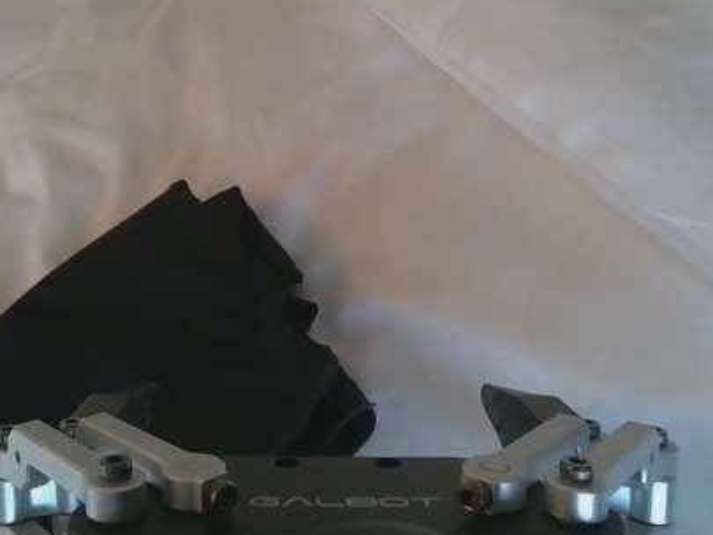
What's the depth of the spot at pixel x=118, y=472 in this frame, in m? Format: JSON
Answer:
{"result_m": 0.116}
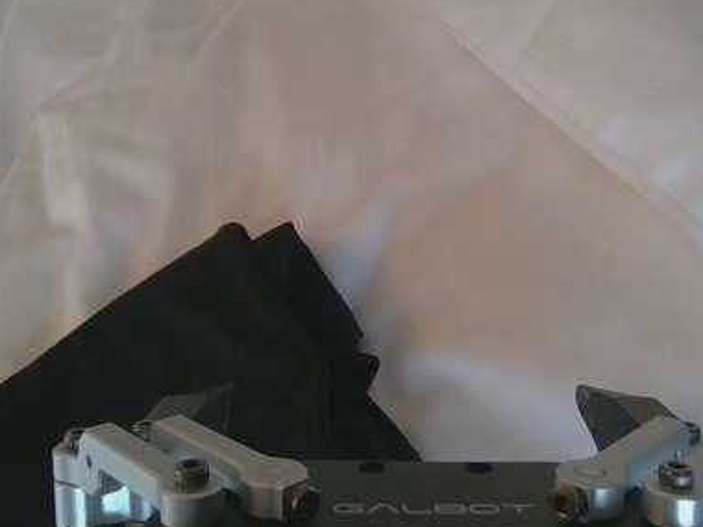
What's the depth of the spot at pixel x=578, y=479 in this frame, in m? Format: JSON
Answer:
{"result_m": 0.122}
